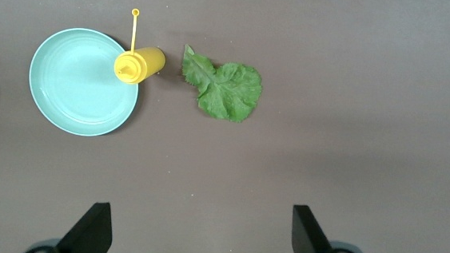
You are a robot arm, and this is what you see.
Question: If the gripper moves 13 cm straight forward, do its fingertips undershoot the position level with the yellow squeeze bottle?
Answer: Yep.

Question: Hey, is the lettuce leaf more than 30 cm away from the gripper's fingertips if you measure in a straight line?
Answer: Yep.

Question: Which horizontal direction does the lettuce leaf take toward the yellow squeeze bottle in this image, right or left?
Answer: Left.

